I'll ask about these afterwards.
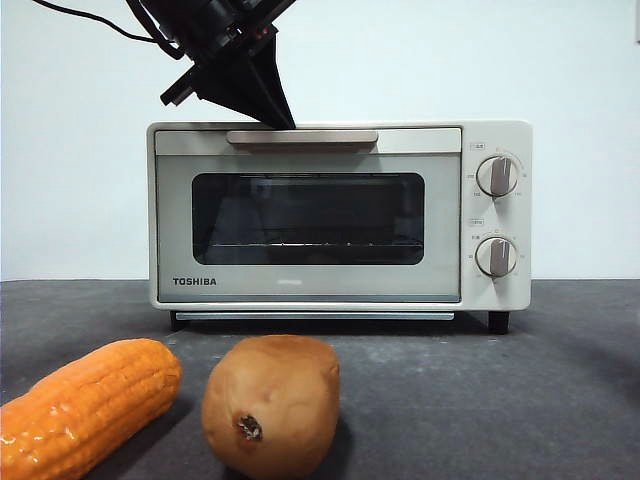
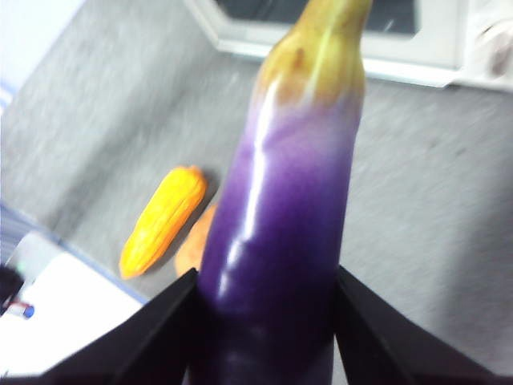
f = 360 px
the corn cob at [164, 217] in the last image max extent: 14 cm.
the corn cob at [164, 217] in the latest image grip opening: 4 cm.
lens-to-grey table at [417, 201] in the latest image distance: 33 cm.
